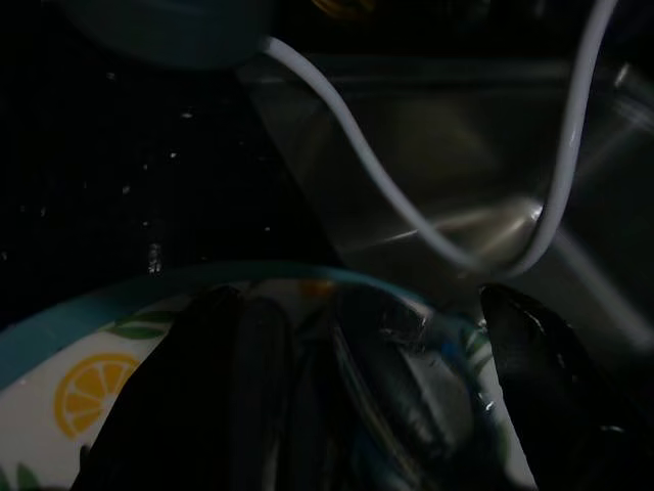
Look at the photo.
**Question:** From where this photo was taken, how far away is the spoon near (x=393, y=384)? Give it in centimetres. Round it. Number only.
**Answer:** 9

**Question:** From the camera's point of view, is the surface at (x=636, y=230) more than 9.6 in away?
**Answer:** yes

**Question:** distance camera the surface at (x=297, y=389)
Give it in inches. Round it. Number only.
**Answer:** 4

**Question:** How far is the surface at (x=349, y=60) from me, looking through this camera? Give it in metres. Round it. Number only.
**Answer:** 0.28

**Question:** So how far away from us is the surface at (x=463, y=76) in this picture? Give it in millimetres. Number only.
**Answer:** 352

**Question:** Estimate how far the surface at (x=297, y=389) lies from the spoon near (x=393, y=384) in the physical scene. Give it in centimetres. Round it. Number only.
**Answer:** 2

